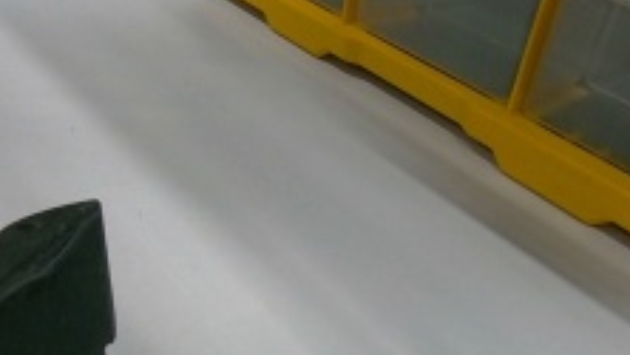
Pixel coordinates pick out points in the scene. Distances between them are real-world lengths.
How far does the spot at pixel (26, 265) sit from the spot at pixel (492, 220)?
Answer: Looks like 21.8 cm.
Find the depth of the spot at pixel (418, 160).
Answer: Close to 29.6 cm.
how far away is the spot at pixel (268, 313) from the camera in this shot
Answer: I'd say 20.5 cm.
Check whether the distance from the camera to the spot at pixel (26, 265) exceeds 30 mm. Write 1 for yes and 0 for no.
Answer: 1
